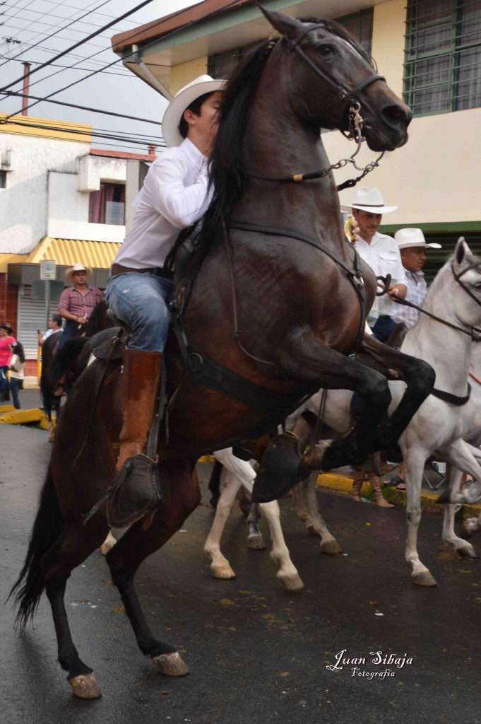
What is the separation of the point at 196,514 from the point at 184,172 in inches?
204

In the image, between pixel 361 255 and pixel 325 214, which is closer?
pixel 325 214

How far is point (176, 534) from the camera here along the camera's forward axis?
775 centimetres

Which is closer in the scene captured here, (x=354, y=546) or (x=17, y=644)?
(x=17, y=644)

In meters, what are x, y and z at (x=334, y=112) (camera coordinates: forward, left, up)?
(3.64, -0.40, 1.06)

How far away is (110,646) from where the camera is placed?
481 centimetres

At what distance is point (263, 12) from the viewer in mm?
3572

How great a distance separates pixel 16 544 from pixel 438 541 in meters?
3.73

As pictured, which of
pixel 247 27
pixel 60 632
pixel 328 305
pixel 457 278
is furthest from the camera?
pixel 247 27

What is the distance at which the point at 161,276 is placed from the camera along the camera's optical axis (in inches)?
170

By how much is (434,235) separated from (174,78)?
7636 mm

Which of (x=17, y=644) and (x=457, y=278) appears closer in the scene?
(x=17, y=644)

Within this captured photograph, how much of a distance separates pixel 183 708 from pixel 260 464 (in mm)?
1195

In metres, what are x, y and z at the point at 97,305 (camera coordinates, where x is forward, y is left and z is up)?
(9.80, 1.64, 0.64)

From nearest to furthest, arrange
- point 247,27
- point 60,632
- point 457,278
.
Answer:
point 60,632
point 457,278
point 247,27

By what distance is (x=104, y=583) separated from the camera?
604 centimetres

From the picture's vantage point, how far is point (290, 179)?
3.76 meters

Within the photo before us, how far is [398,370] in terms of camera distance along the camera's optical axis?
4.03m

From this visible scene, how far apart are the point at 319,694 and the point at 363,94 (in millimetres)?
2837

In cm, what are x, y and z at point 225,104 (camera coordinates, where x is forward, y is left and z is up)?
(392, 7, 117)

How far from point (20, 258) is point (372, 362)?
29767mm

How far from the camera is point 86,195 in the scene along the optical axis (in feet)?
110

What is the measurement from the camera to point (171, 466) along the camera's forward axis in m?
4.46
